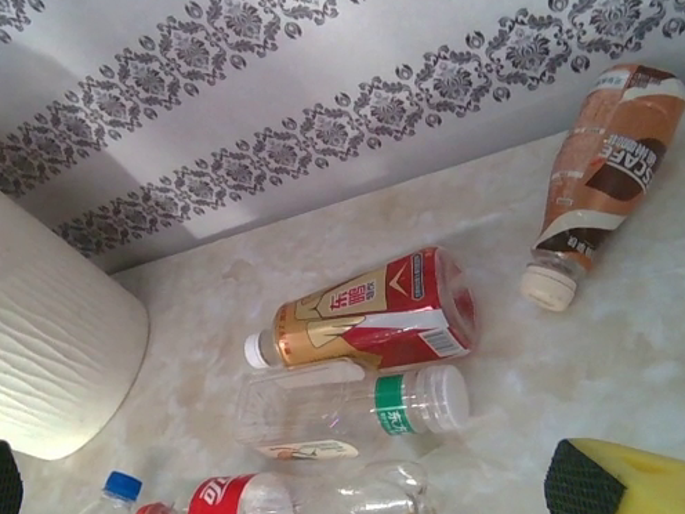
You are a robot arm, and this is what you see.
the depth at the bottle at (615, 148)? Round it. Roughly 33 cm from the viewpoint.
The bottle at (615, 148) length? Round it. About 17 cm.
